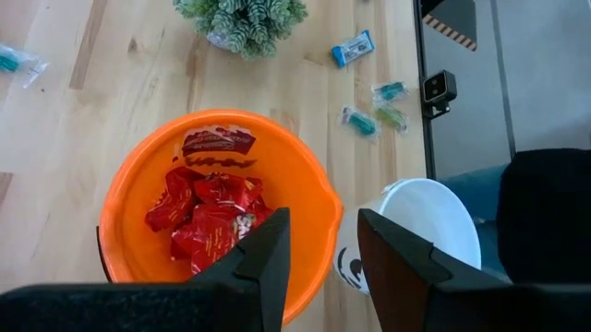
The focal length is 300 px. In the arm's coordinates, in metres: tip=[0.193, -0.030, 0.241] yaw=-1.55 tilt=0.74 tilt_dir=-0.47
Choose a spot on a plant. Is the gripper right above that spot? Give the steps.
Plant: at (255, 22)
Going straight down, the gripper lands at: (218, 245)
Error right in the picture: about 0.004 m
Error up in the picture: about 0.215 m
Picture right, in the arm's axes = (cos(yaw), sin(yaw)) = (cos(-1.55), sin(-1.55)) = (0.021, -1.000)
Picture up, in the arm's axes = (-sin(yaw), cos(yaw)) = (1.000, 0.021)
Move = error right * picture right + error up * picture up = 0.004 * (0.021, -1.000) + 0.215 * (1.000, 0.021) = (0.215, 0.001) m
New position = tip + move = (0.193, -0.030) + (0.215, 0.001) = (0.408, -0.029) m
Length of the move = sqrt(0.215^2 + 0.001^2) = 0.215 m
Lined up (within 0.02 m)? 0.215 >= 0.02, so no
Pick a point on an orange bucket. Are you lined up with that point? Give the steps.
Orange bucket: at (259, 151)
Going straight down, the gripper lands at: (218, 245)
Error right in the picture: about 0.017 m
Error up in the picture: about 0.081 m
Picture right, in the arm's axes = (cos(yaw), sin(yaw)) = (cos(-1.55), sin(-1.55)) = (0.021, -1.000)
Picture up, in the arm's axes = (-sin(yaw), cos(yaw)) = (1.000, 0.021)
Move = error right * picture right + error up * picture up = 0.017 * (0.021, -1.000) + 0.081 * (1.000, 0.021) = (0.081, -0.015) m
New position = tip + move = (0.193, -0.030) + (0.081, -0.015) = (0.274, -0.045) m
Length of the move = sqrt(0.081^2 + (-0.015)^2) = 0.082 m
Lined up (within 0.02 m)? 0.082 >= 0.02, so no
